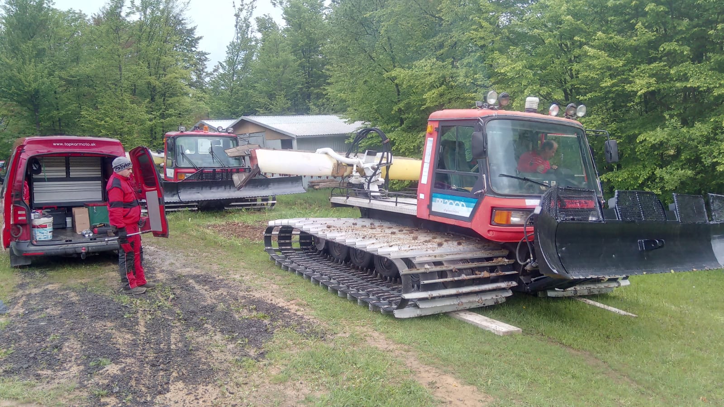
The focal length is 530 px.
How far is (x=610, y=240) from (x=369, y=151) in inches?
174

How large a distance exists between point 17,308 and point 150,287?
1467mm

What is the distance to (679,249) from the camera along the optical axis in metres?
5.34

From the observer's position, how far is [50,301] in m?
6.41

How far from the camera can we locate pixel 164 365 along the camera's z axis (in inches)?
179

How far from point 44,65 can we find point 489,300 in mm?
20421

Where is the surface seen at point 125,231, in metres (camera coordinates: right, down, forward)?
(-2.98, 0.36, 6.63)

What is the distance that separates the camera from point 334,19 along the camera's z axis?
20547 mm

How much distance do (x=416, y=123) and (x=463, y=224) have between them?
1137cm

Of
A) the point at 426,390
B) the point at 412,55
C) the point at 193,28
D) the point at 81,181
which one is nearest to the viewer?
the point at 426,390

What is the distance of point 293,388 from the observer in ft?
13.6

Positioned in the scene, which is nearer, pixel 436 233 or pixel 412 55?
pixel 436 233

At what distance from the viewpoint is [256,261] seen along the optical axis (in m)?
8.91

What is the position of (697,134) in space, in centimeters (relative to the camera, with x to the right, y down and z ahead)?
(561, -115, 881)

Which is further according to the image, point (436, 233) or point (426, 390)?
point (436, 233)

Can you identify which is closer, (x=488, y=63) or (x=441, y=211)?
(x=441, y=211)

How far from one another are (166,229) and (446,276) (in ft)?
13.7

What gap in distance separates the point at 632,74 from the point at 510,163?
5.48 metres

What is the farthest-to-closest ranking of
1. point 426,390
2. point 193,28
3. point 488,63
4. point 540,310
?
1. point 193,28
2. point 488,63
3. point 540,310
4. point 426,390

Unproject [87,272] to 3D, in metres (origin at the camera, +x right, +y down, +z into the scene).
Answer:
(-4.18, 1.04, 8.01)

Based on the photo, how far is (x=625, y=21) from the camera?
10.3 metres

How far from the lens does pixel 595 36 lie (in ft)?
33.3

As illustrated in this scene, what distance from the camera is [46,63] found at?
20234 mm
